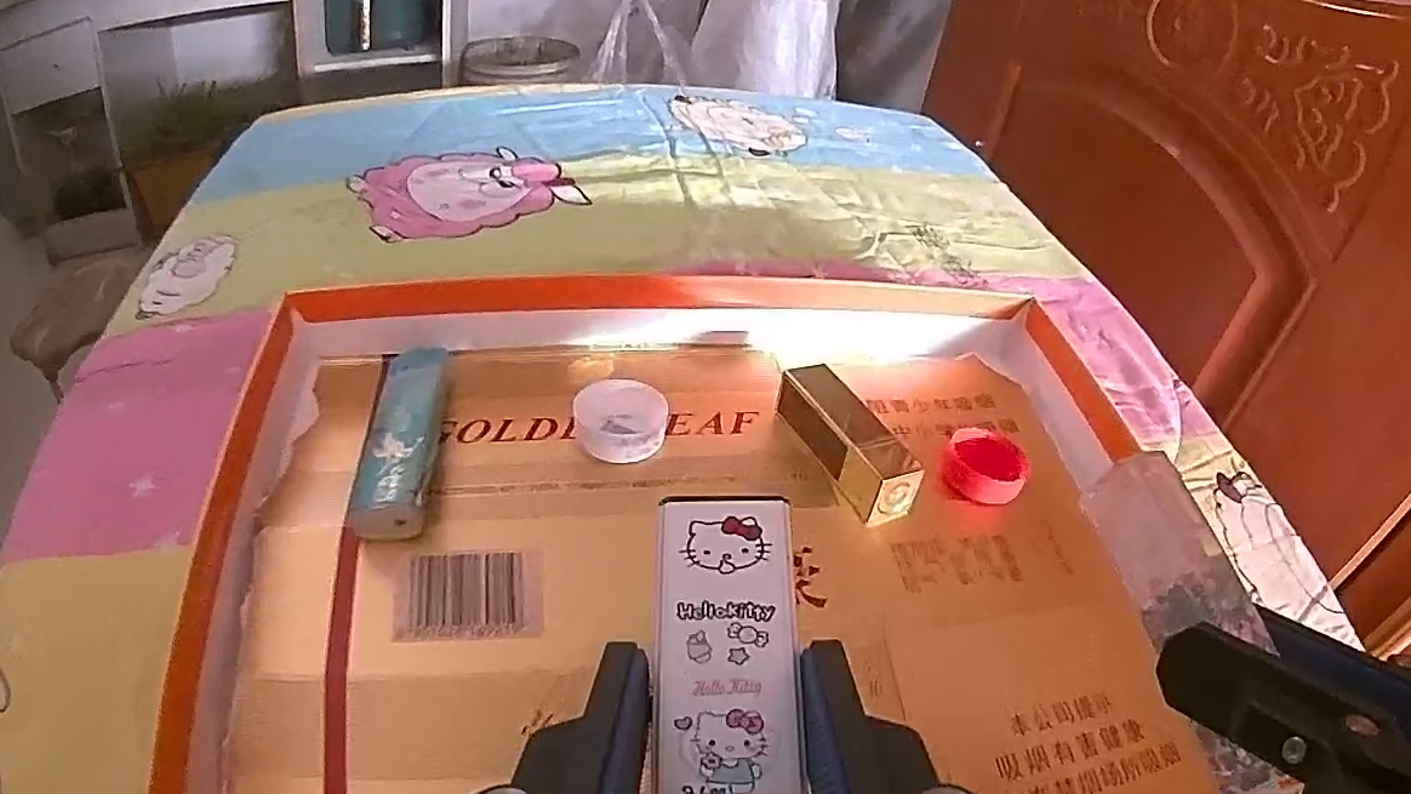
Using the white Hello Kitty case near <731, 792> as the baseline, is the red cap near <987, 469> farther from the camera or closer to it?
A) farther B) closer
A
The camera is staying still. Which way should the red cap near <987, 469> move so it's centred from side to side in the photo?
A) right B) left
B
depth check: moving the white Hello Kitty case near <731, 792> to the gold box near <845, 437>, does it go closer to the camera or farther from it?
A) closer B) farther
B
